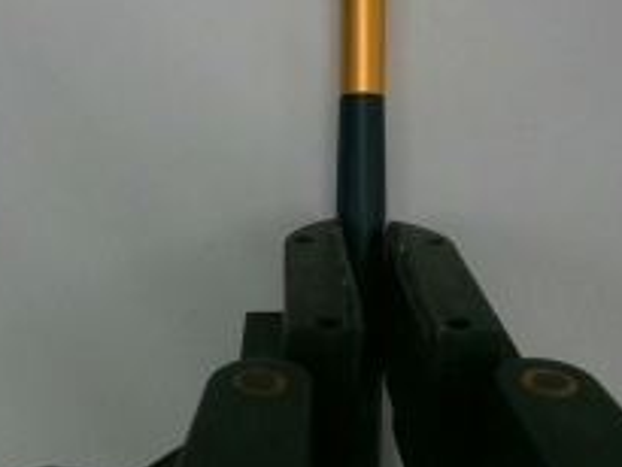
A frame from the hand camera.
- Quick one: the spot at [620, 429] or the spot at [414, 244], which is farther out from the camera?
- the spot at [414, 244]
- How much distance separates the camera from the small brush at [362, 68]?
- 102 millimeters
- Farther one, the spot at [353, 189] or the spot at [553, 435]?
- the spot at [353, 189]
